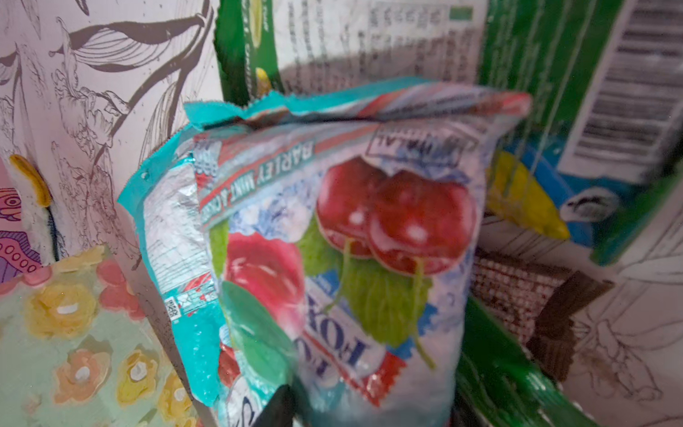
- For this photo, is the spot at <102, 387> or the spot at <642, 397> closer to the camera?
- The spot at <642, 397>.
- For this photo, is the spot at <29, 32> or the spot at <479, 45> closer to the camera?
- The spot at <479, 45>.
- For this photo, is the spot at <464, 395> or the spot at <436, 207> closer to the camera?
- The spot at <436, 207>.
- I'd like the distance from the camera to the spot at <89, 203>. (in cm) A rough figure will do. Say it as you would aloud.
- Thirty-six centimetres.
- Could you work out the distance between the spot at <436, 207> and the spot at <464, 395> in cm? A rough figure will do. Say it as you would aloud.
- Six centimetres.
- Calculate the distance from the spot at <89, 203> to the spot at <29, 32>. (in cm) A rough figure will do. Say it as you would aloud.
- Sixteen centimetres.
